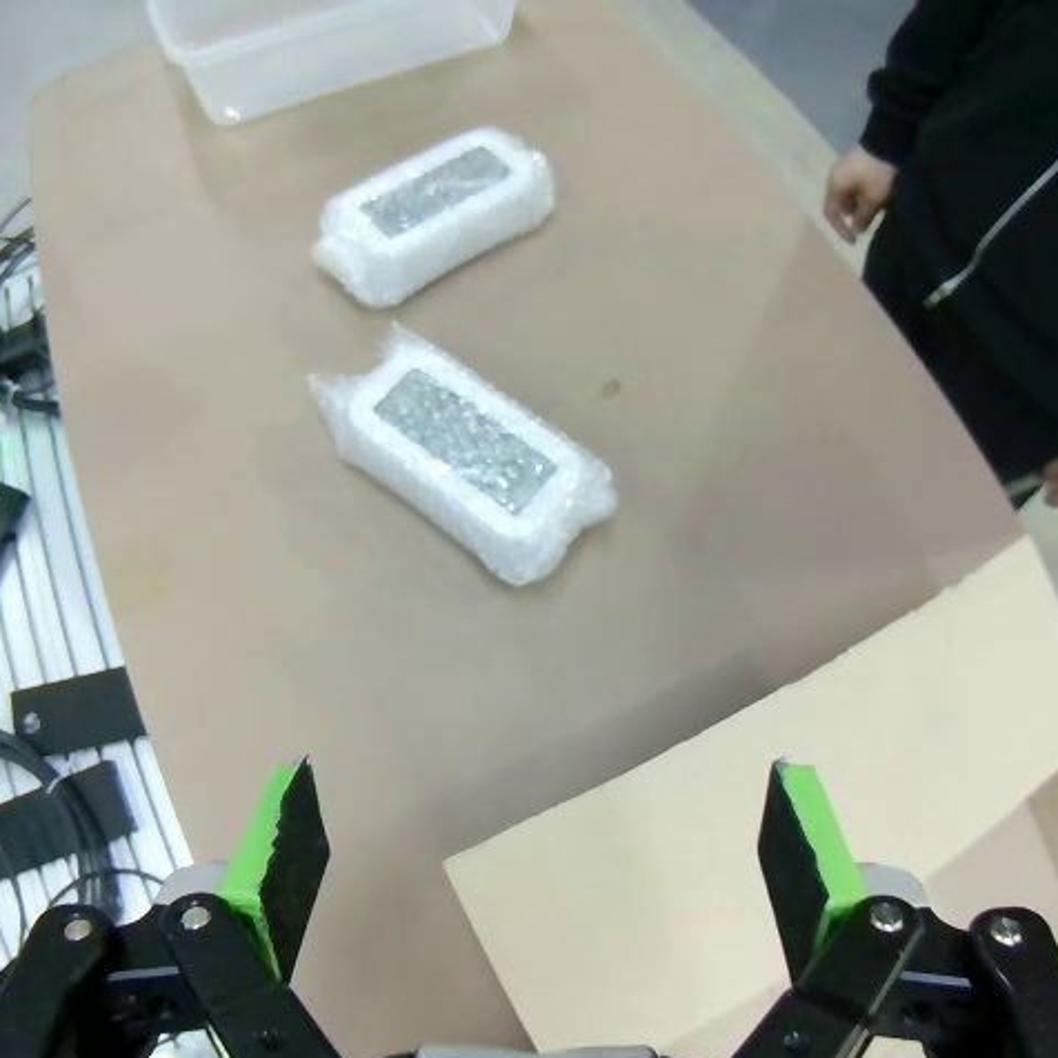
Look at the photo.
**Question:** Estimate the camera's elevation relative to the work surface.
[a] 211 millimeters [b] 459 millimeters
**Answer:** [b] 459 millimeters

